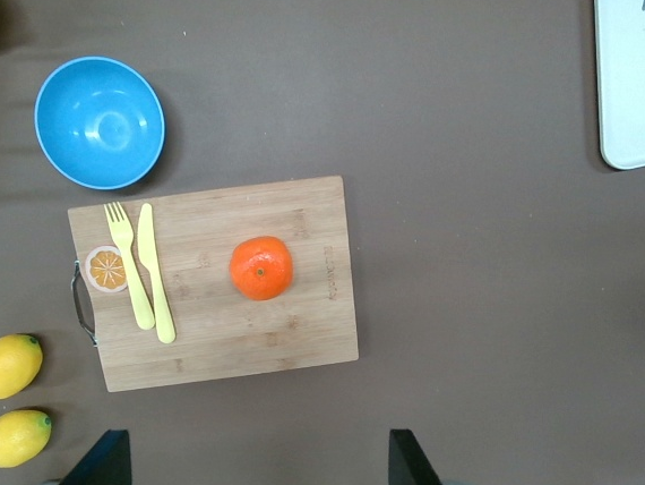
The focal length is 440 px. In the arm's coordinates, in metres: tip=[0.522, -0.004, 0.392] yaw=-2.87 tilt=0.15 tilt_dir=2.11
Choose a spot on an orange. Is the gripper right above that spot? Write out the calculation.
Orange: at (260, 263)
Spot straight below the gripper: (266, 261)
Offset right in the picture ≈ -0.007 m
Offset up in the picture ≈ -0.002 m
Picture right, in the arm's axes = (cos(yaw), sin(yaw)) = (cos(-2.87), sin(-2.87)) = (-0.963, -0.268)
Picture up, in the arm's axes = (-sin(yaw), cos(yaw)) = (0.268, -0.963)
Move = offset right · picture right + offset up · picture up = -0.007 · (-0.963, -0.268) + (-0.002) · (0.268, -0.963) = (0.006, 0.004) m
New position = tip + move = (0.522, -0.004) + (0.006, 0.004) = (0.528, 0.000) m
Distance to move = √(0.006² + 0.004²) = 0.007 m
Lined up (within 0.02 m)? 0.007 < 0.02, so yes
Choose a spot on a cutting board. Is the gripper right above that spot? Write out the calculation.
Cutting board: at (231, 335)
Spot straight below the gripper: (266, 261)
Offset right in the picture ≈ -0.048 m
Offset up in the picture ≈ -0.106 m
Picture right, in the arm's axes = (cos(yaw), sin(yaw)) = (cos(-2.87), sin(-2.87)) = (-0.963, -0.268)
Picture up, in the arm's axes = (-sin(yaw), cos(yaw)) = (0.268, -0.963)
Move = offset right · picture right + offset up · picture up = -0.048 · (-0.963, -0.268) + (-0.106) · (0.268, -0.963) = (0.018, 0.115) m
New position = tip + move = (0.522, -0.004) + (0.018, 0.115) = (0.540, 0.111) m
Distance to move = √(0.018² + 0.115²) = 0.116 m
Lined up (within 0.02 m)? 0.116 ≥ 0.02, so no
